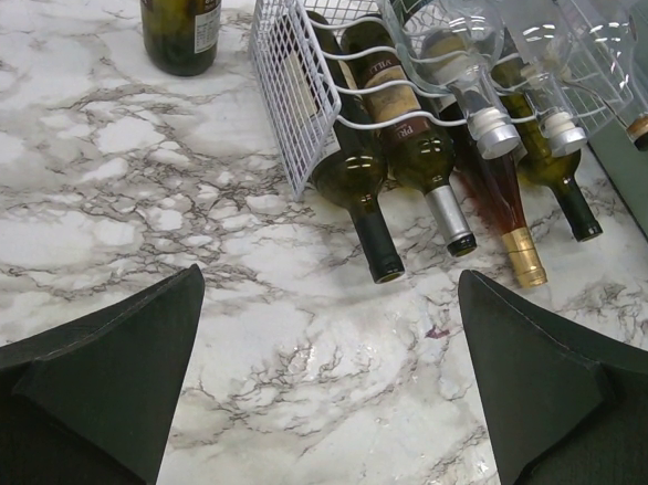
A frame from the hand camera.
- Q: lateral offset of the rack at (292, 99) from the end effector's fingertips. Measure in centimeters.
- left: 4.6 cm
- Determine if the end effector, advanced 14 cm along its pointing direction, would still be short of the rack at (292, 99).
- yes
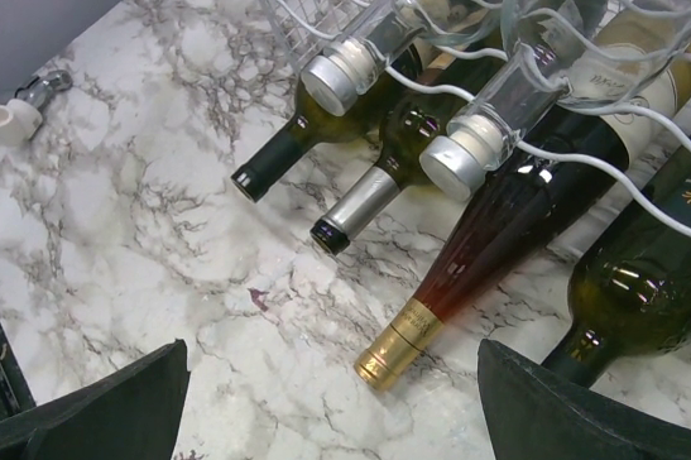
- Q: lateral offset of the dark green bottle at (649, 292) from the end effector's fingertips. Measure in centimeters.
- right: 16.7 cm
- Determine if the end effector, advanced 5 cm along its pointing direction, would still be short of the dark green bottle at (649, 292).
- yes
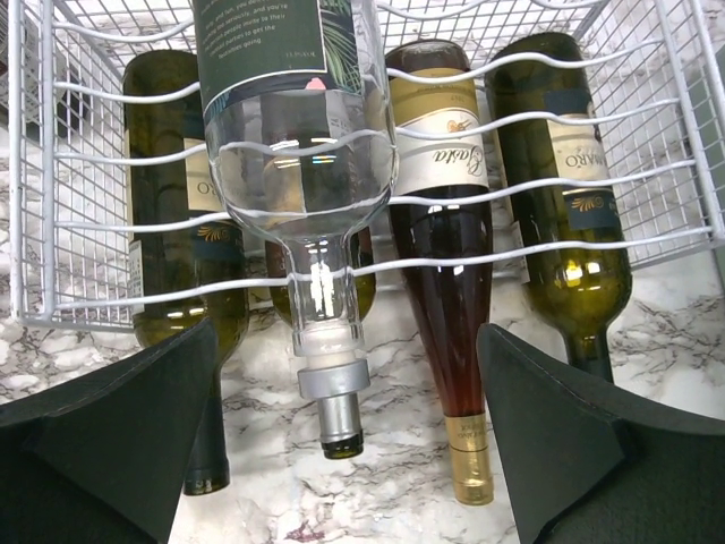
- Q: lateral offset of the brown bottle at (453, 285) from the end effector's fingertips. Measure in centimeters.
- right: 6.6 cm
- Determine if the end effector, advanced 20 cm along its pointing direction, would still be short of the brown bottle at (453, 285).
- no
